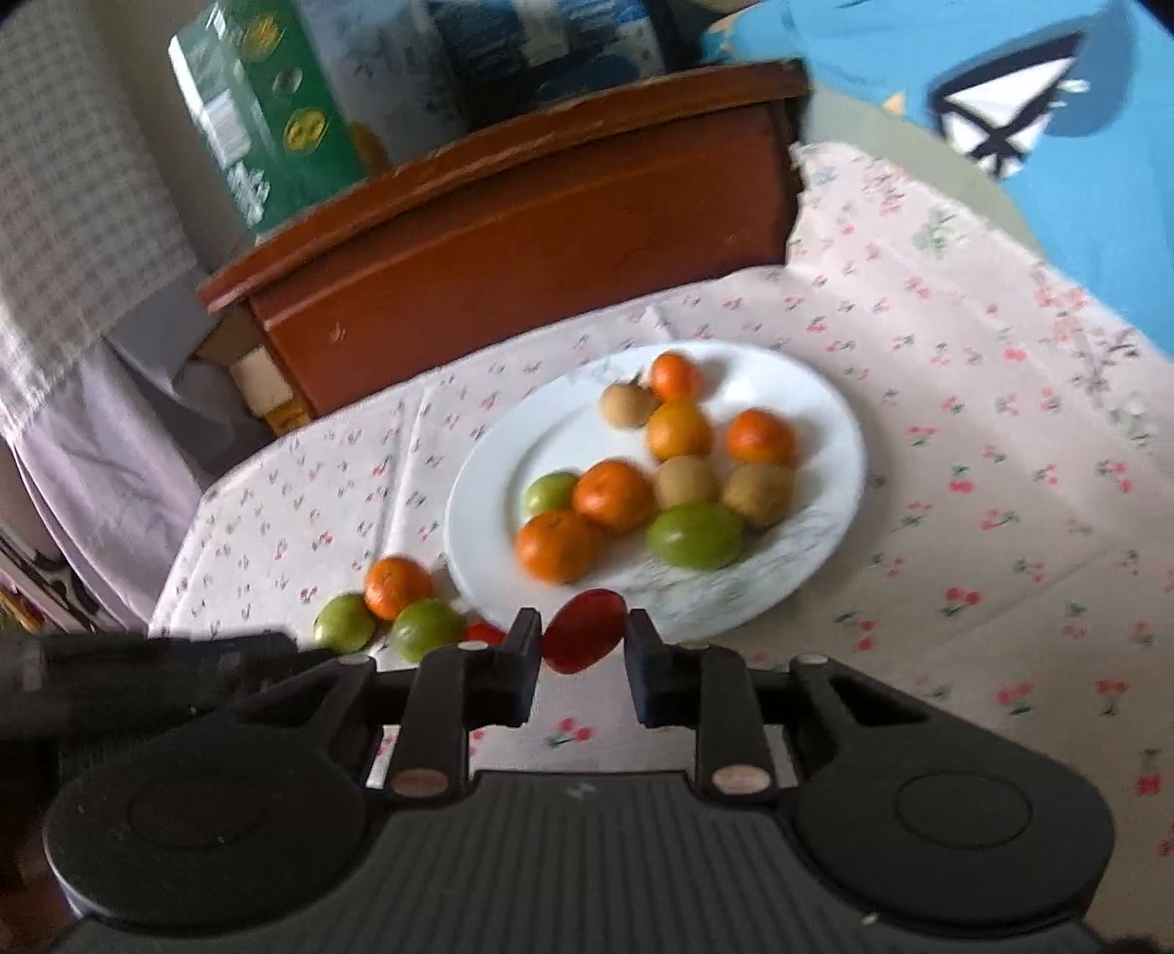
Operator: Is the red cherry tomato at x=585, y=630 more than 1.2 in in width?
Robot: no
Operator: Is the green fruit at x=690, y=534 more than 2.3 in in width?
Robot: no
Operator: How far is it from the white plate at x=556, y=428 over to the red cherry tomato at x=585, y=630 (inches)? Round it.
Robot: 7 in
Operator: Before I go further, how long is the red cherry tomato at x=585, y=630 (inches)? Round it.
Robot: 1 in
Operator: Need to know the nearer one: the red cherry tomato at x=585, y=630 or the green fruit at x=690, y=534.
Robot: the red cherry tomato
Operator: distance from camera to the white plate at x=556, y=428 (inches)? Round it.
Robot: 12 in
